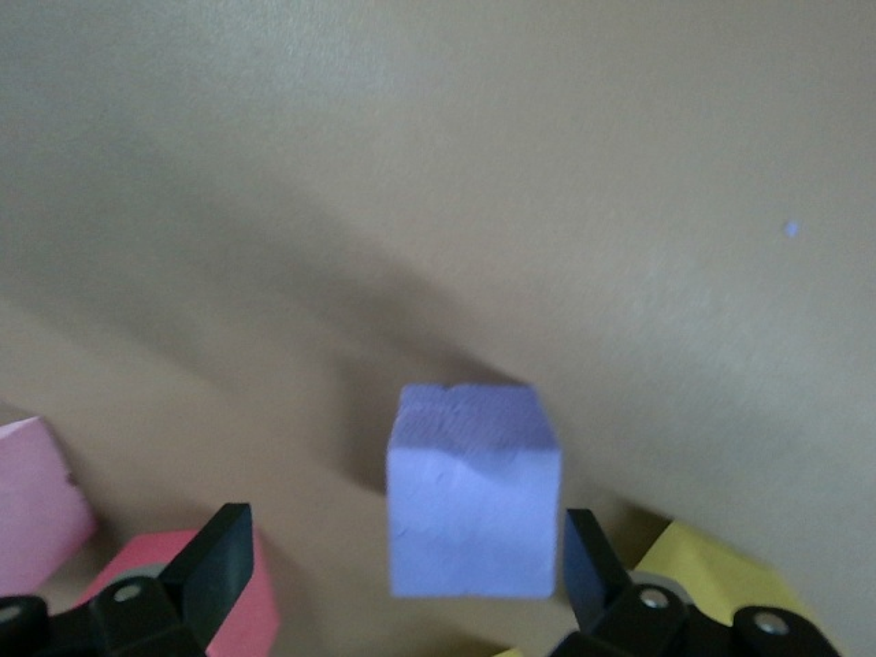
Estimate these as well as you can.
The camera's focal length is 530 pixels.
offset to the purple block at pixel (472, 459), gripper frame (centimeters): 2 to the right / 2 up / 1 forward
the pink block at pixel (47, 520) forward distance from tips along the approach axis (centimeters): 6
the pink block at pixel (47, 520) side relative to gripper (left/right): left
